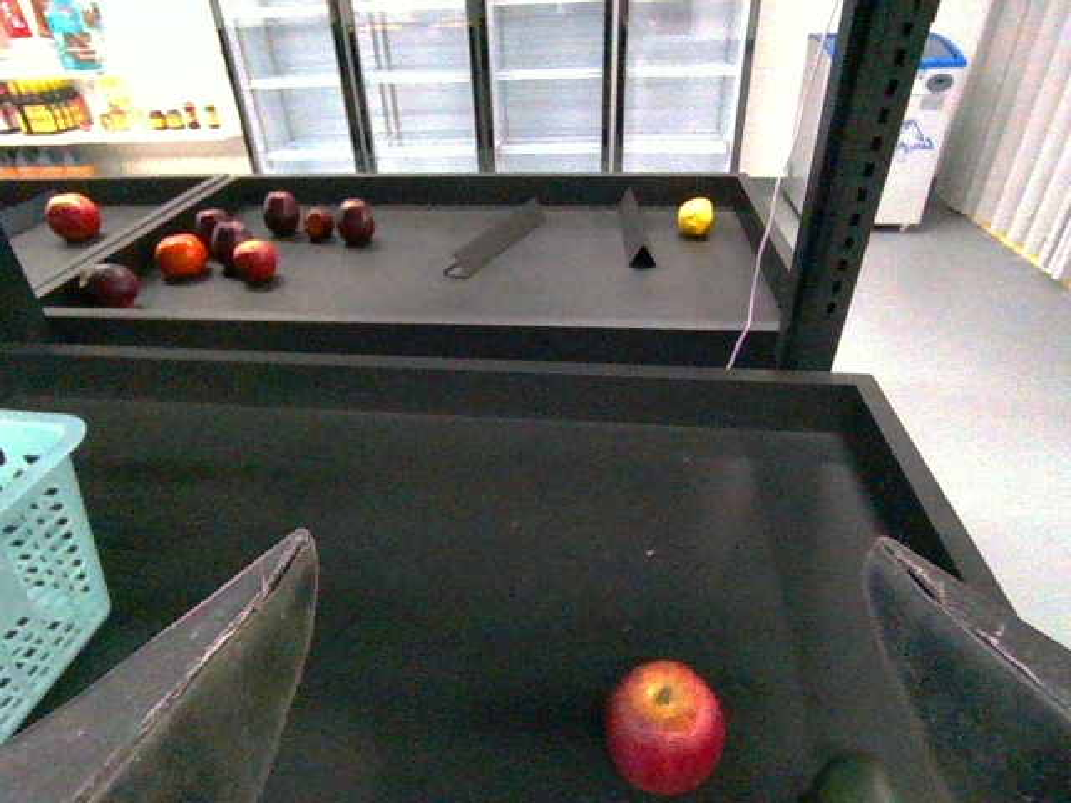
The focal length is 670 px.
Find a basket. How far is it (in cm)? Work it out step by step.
Pixel: (54, 593)
Edge pixels: (55, 415), (55, 680)
Apparent size = 680 - 415 = 265 px
Real size: about 20.5 cm
Distance = focal length * real size / apparent size = 670 * 20.5 / 265 = 51.8 cm
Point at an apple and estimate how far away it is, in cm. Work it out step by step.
Pixel: (663, 715)
Edge pixels: (606, 727), (723, 727)
Apparent size = 723 - 606 = 117 px
Real size: about 7.7 cm
Distance = focal length * real size / apparent size = 670 * 7.7 / 117 = 44.1 cm
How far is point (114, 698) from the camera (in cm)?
6.7
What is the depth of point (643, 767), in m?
0.429
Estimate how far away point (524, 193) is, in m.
1.512
